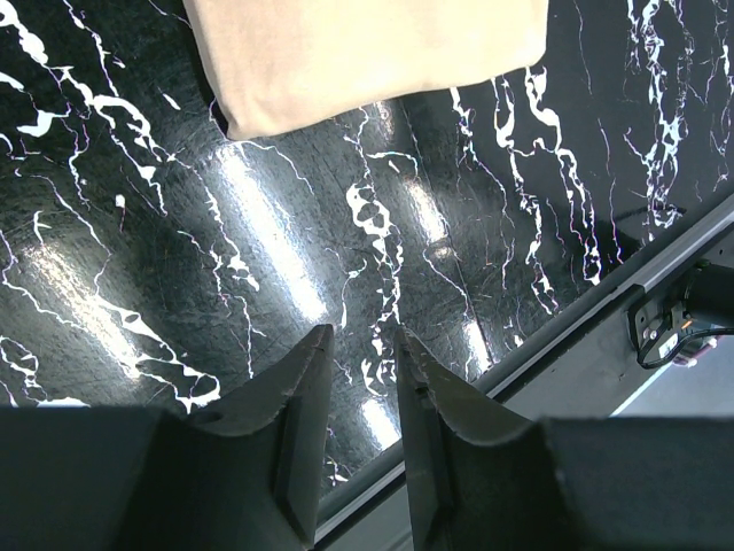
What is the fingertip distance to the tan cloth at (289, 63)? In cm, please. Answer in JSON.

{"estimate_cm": 16.3}

